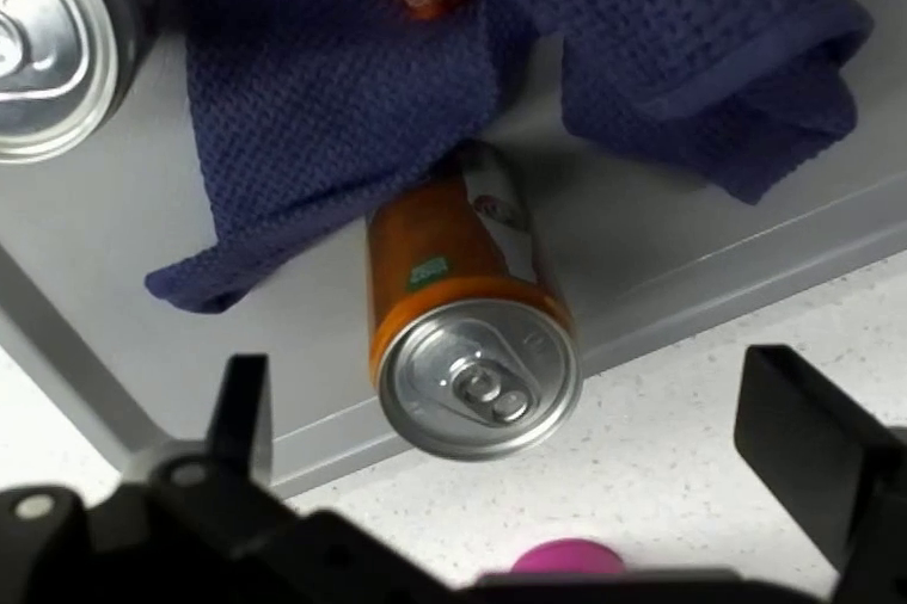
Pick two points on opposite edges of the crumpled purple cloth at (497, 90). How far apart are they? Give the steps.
Real span: about 18.9 cm
Opposite edges: (188, 90), (849, 90)
Span in the image = 849 - 188 = 661 px
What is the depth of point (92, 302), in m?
0.341
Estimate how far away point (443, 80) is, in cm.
28.1
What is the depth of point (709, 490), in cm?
39.3
